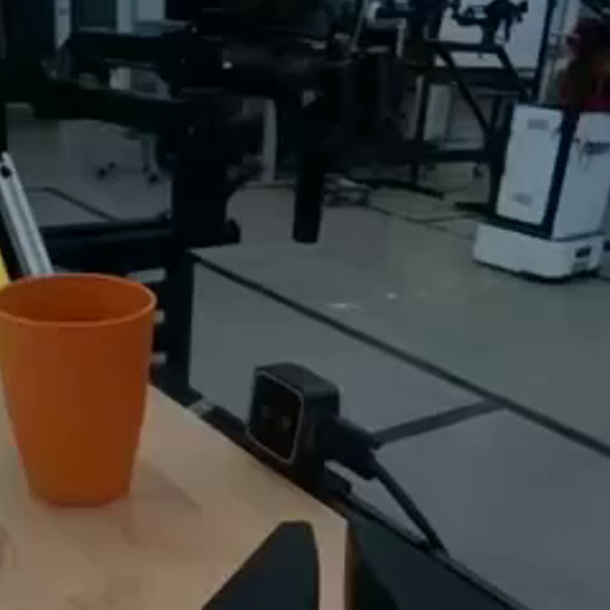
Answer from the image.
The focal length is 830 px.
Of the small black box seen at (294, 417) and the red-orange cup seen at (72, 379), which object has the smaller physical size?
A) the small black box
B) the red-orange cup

A) the small black box

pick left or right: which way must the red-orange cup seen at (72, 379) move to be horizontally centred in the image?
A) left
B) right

B) right

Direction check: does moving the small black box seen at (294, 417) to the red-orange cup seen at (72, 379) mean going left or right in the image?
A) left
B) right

A) left

